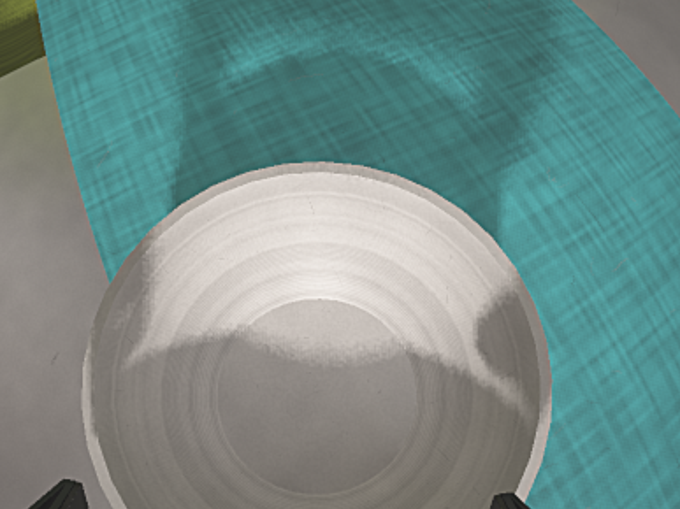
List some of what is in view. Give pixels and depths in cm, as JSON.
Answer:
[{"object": "bowl", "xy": [315, 392], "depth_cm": 12.7}]

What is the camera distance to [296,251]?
0.131 meters

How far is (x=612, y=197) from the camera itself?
0.159 m

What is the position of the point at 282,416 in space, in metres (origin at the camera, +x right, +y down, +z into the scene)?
(-0.015, 0.044, 0.124)

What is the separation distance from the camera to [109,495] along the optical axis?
0.085m

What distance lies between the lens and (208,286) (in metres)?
0.125

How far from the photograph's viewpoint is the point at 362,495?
11.5 centimetres

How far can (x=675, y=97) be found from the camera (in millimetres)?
182

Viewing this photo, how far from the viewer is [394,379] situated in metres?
0.129

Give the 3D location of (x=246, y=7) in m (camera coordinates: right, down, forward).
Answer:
(-0.038, -0.107, 0.187)

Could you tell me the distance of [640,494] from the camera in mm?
121

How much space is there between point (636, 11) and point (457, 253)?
8.09 inches
